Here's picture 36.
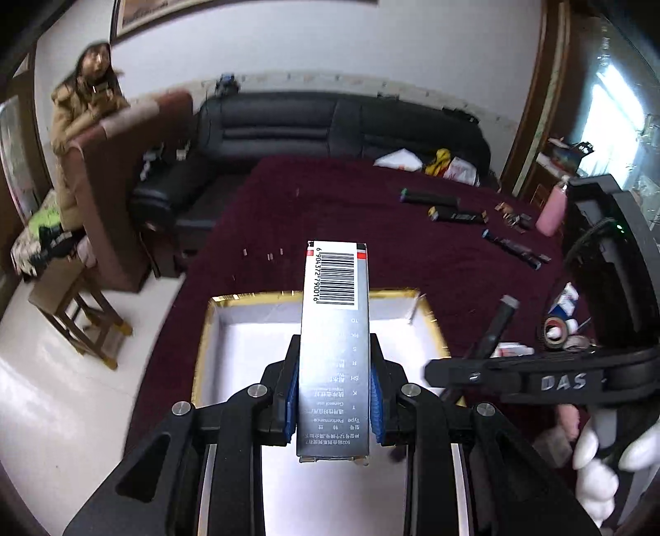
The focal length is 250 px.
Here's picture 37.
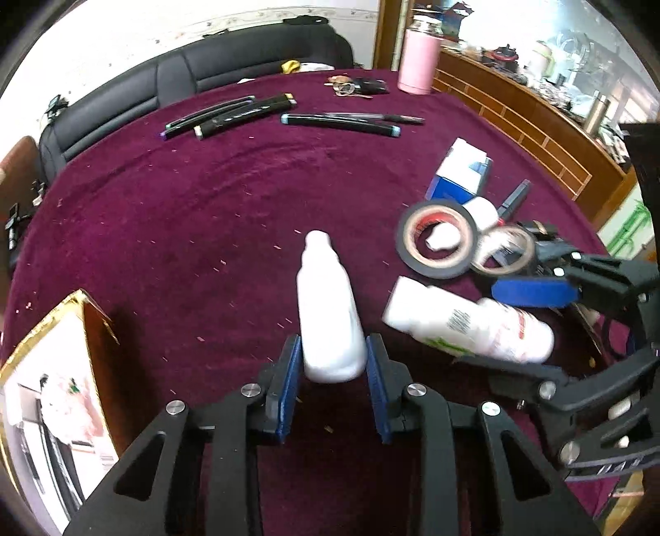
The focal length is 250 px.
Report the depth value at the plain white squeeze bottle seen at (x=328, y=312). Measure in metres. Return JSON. {"estimate_m": 0.115}
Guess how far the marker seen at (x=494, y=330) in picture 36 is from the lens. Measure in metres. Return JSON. {"estimate_m": 0.138}
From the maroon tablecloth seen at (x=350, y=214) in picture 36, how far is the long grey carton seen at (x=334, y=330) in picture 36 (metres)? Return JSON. {"estimate_m": 0.354}
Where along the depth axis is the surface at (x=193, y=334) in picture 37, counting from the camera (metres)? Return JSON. {"estimate_m": 0.143}
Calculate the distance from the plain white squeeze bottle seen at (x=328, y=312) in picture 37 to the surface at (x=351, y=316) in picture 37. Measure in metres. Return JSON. {"estimate_m": 0.012}
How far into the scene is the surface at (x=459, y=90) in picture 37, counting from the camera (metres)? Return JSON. {"estimate_m": 0.734}
